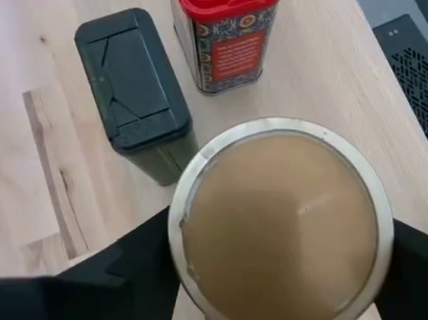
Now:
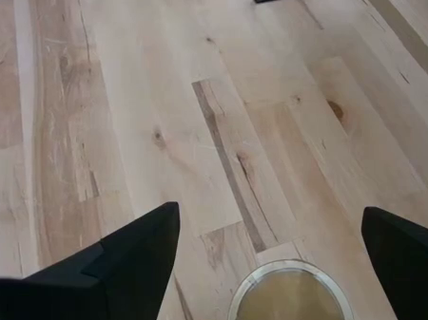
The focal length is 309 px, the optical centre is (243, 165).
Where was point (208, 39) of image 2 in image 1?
[42, 39]
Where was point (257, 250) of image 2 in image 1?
[69, 257]
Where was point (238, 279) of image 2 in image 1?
hidden
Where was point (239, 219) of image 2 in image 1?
[56, 231]
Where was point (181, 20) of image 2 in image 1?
[14, 15]
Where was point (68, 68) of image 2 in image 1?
out of view
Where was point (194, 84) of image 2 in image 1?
[24, 95]
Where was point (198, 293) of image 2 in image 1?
hidden
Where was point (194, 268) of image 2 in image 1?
[14, 274]
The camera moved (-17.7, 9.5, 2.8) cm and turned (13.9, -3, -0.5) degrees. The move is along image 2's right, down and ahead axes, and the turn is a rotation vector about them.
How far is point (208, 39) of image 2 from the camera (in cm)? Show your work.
Same point in image 1: (42, 39)
Lens distortion: small
Without the rotation = (42, 39) rotated by (-13.9, 3, 0.5) degrees = (77, 121)
Disparity in x = 77 - 208 = -131 px
Pixels from centre = 77 - 243 = -166 px
Depth = (focal length × move right - pixels from centre × move ahead) / disparity = (309 × (-17.7) - (-166) × 2.8) / (-131) = (-5469.3 - (-464.8)) / (-131) = -5004.5 / (-131) = 38.2 cm
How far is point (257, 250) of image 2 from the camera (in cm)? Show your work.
Same point in image 1: (69, 257)
Lens distortion: small
Without the rotation = (69, 257) rotated by (-13.9, 3, 0.5) degrees = (71, 341)
Disparity in x = 71 - 257 = -186 px
Pixels from centre = 71 - 243 = -172 px
Depth = (focal length × move right - pixels from centre × move ahead) / disparity = (309 × (-17.7) - (-172) × 2.8) / (-186) = (-5469.3 - (-481.6)) / (-186) = -4987.7 / (-186) = 26.8 cm
